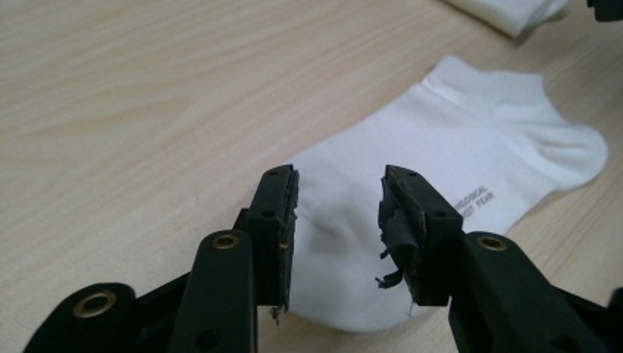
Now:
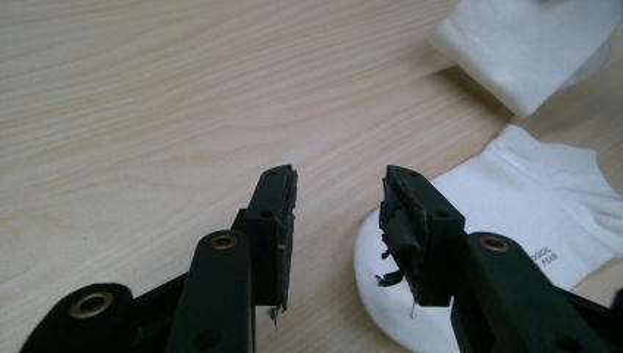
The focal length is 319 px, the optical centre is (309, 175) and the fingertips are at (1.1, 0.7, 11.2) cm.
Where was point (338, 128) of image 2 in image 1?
[249, 77]
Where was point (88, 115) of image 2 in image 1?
out of view
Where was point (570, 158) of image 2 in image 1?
[513, 86]
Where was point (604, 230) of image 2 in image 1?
[547, 161]
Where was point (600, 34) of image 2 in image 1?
out of view
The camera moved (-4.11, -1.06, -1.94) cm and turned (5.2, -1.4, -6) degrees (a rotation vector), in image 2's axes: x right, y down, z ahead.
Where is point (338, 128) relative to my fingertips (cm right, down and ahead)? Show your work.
Same point in image 1: (249, 77)
Lens distortion: small
With the camera's turn undone = (249, 77) rotated by (-5.2, 1.4, 6) degrees = (267, 103)
Shift in x = 267 - 338 = -71 px
Pixels from centre = 267 - 309 = -42 px
Depth = (focal length · move right - pixels from centre · move ahead) / shift = (319 · (-4.11) - (-42) · (-1.94)) / (-71) = (-1311.09 - 81.48) / (-71) = -1392.57 / (-71) = 19.6 cm
Right of the camera = (x - centre x) · depth / focal length = (338 - 309) · 19.6 / 319 = 1.8 cm
Down from the camera = (y - centre y) · depth / focal length = (128 - 175) · 19.6 / 319 = -2.9 cm
From the fingertips = (right, down, depth) - fingertips = (1.8, -2.9, 19.6) - (1.1, 0.7, 11.2) = (0.7, -3.6, 8.4) cm
If I closed now, would that point be between the fingertips? no
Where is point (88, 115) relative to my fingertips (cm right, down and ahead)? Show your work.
Same point in image 1: out of view, so can't triangulate
Depth ≈ 17.2 cm
Right of the camera ≈ -12.1 cm
Down from the camera ≈ -3.3 cm
From the fingertips = (right, down, depth) - fingertips = (-12.1, -3.3, 17.2) - (1.1, 0.7, 11.2) = (-13.2, -4.0, 6.0) cm
If I closed now, would that point be between the fingertips? no
